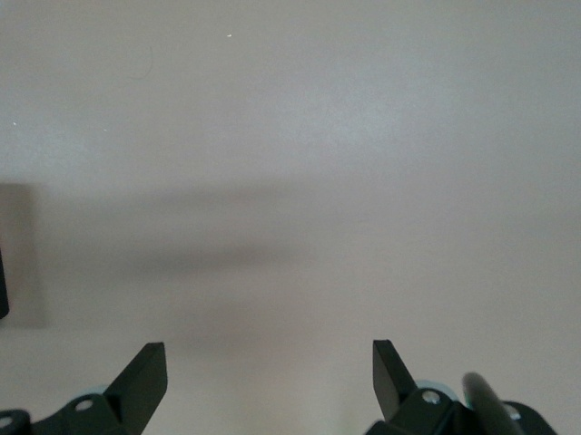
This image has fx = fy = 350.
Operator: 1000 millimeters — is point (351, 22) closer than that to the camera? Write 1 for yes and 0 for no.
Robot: 1
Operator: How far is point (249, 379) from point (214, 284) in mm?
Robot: Roughly 189 millimeters.
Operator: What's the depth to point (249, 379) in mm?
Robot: I'd estimate 627 millimeters.
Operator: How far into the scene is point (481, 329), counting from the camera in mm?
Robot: Somewhere near 604 millimeters.
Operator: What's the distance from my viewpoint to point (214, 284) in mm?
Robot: Roughly 592 millimeters.
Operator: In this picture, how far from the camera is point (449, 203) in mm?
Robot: 562 millimeters or so.
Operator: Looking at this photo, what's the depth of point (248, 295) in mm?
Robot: It's about 596 millimeters away.
